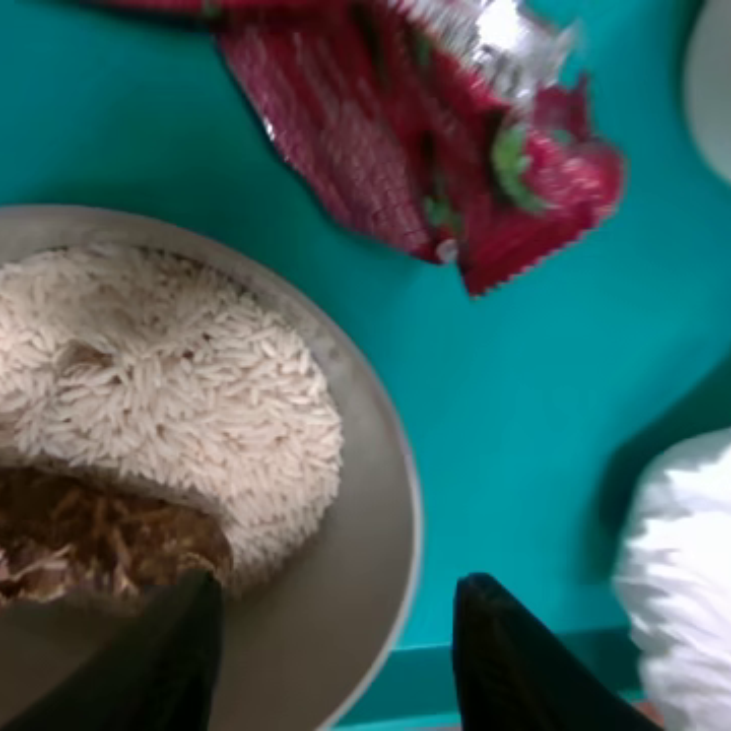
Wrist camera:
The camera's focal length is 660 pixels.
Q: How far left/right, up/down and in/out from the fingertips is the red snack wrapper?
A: right by 1.6 cm; up by 6.0 cm; forward by 5.0 cm
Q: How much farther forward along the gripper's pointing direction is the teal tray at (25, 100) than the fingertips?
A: 7.5 cm
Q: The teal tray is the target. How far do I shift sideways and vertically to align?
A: left by 6.5 cm; up by 6.2 cm
